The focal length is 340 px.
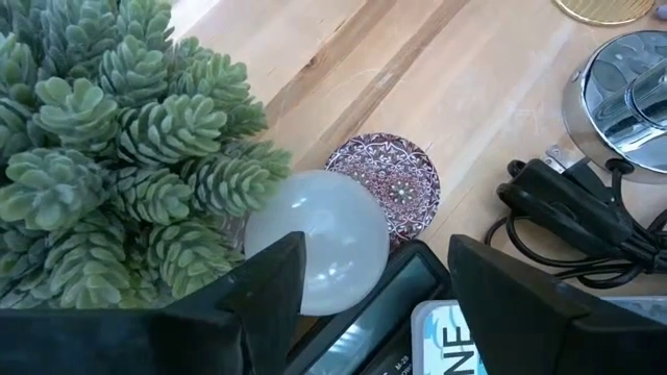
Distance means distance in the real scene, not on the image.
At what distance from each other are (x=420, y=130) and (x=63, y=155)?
0.184 m

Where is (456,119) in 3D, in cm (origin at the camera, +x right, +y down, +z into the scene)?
(7.9, -4.7, 21.9)

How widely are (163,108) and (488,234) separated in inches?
7.03

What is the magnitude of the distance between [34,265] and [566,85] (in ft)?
0.939

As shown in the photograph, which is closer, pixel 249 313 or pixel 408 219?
pixel 249 313

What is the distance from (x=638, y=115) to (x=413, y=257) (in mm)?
163

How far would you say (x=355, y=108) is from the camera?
0.729 ft

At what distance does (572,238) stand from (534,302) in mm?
144

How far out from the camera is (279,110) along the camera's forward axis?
0.223 metres

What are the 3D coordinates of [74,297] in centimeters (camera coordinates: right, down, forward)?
(-6.8, 2.7, 8.6)

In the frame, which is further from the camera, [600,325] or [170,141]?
[170,141]

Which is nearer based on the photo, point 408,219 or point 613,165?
point 408,219

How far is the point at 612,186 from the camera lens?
7.72 inches

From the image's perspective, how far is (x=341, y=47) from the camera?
0.769 ft

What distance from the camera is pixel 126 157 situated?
0.098 meters

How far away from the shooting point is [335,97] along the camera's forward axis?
22.5 cm

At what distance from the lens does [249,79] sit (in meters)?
0.229

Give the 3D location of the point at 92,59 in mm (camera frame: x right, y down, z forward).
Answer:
(-76, -41, 105)

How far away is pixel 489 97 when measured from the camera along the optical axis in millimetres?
223

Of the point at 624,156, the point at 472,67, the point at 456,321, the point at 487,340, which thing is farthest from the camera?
the point at 472,67

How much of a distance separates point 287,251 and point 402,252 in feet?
0.274

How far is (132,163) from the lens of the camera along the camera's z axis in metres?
0.101

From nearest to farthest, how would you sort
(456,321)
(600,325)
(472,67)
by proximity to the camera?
(600,325) < (456,321) < (472,67)
